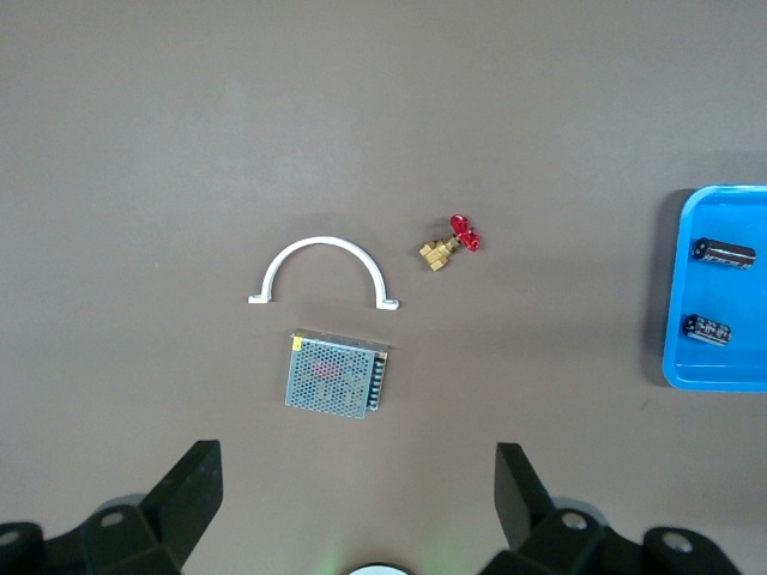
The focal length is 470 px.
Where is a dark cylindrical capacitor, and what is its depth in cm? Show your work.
Position in the image: (707, 330)
Edges: (683, 322), (730, 338)
Size in the image = √((730 − 683)² + (338 − 322)²) = 50 px
Actual size ≈ 6.0 cm
Depth = focal length × actual size / size in the image = 470 × 6.0 / 50 = 56.4 cm
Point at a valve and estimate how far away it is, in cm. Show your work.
Position in the image: (435, 252)
Edges: (427, 260), (472, 227)
Size in the image = √((472 − 427)² + (260 − 227)²) = 56 px
Actual size ≈ 7.1 cm
Depth = focal length × actual size / size in the image = 470 × 7.1 / 56 = 59.6 cm
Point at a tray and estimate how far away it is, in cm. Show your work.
Position in the image: (725, 294)
Edges: (714, 186), (714, 391)
Size in the image = 391 − 186 = 205 px
Actual size ≈ 26.4 cm
Depth = focal length × actual size / size in the image = 470 × 26.4 / 205 = 60.5 cm
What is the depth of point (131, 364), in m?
0.671
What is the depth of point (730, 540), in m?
0.671
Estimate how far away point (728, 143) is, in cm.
57.3
